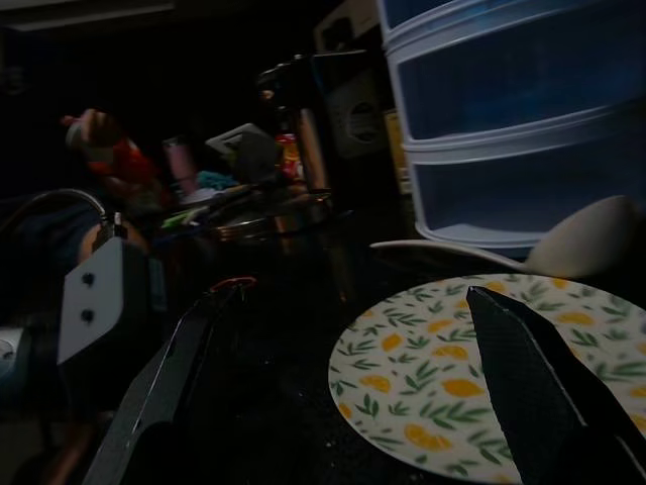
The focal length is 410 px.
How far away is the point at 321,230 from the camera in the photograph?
2.141 ft

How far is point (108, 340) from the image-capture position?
18.1 centimetres

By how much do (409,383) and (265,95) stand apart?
52.3 centimetres

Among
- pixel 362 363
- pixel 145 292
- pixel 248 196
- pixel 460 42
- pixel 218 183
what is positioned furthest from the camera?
pixel 218 183

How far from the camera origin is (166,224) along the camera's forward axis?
913mm

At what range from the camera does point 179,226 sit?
0.871 metres

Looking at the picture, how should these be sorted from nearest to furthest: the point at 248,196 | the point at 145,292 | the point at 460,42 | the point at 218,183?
the point at 145,292 < the point at 460,42 < the point at 248,196 < the point at 218,183

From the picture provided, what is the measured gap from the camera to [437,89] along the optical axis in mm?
422

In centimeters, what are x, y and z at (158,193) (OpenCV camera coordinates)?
(-50.0, -12.4, 128.4)

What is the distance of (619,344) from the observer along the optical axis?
23.3cm

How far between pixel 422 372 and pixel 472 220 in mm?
214

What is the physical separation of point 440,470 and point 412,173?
0.325m

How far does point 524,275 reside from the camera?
322 mm

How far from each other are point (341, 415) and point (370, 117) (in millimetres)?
535

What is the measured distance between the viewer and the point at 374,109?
67.9 cm

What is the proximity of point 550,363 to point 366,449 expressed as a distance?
0.536ft

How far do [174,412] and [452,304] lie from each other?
28.8 cm

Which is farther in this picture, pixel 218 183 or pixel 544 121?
pixel 218 183

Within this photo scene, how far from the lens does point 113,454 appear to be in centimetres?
6.2

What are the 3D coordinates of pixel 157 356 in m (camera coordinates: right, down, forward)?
(-0.030, 0.023, 0.077)

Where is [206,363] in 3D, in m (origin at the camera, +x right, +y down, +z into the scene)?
(-0.021, 0.025, 0.078)

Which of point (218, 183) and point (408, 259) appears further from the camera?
point (218, 183)

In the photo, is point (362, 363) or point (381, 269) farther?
point (381, 269)
